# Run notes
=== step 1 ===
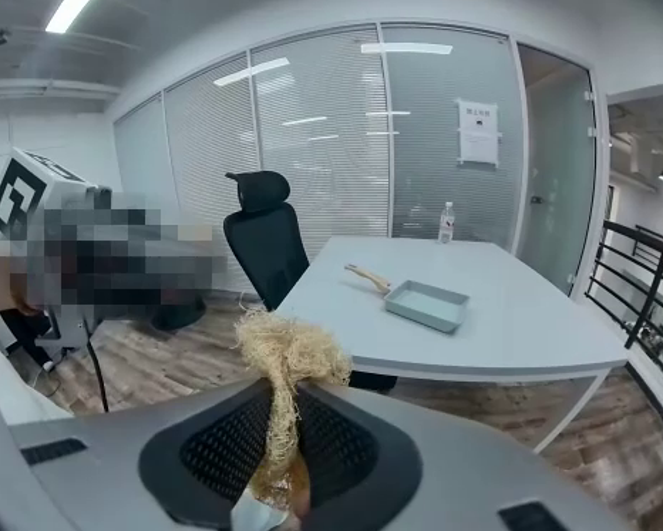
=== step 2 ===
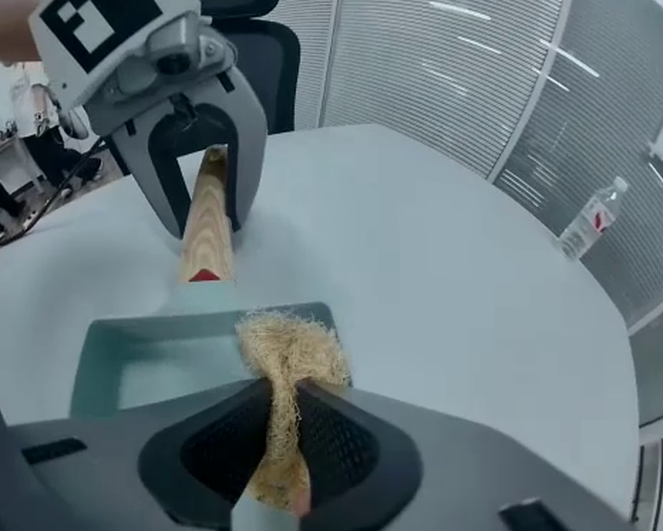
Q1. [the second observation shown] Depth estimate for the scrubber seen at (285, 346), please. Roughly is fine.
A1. About 0.1 m.

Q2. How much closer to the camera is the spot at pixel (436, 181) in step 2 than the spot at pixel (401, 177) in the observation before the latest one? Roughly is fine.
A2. 1.1 m.

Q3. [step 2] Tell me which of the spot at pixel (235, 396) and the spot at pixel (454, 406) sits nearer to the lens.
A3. The spot at pixel (235, 396).

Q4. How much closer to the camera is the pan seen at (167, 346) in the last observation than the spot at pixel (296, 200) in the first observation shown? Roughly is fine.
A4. 1.6 m.

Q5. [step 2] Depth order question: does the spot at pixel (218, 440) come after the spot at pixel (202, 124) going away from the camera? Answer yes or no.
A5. No.

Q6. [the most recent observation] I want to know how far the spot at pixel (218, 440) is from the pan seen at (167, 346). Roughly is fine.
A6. About 0.1 m.

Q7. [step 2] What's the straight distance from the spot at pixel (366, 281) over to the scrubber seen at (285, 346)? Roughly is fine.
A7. About 0.1 m.

